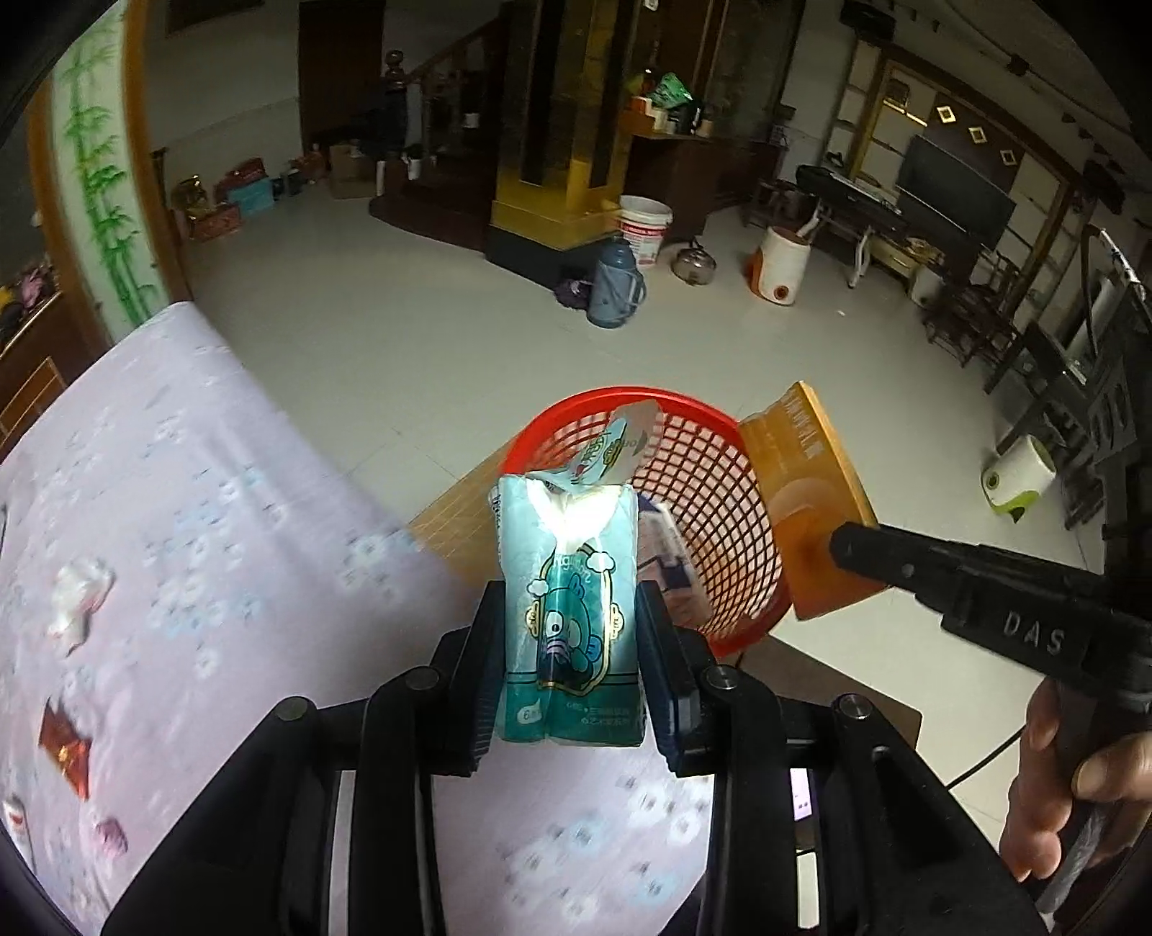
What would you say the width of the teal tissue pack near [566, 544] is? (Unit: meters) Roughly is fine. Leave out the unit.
0.03
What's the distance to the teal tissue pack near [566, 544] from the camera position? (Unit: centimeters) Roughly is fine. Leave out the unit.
11
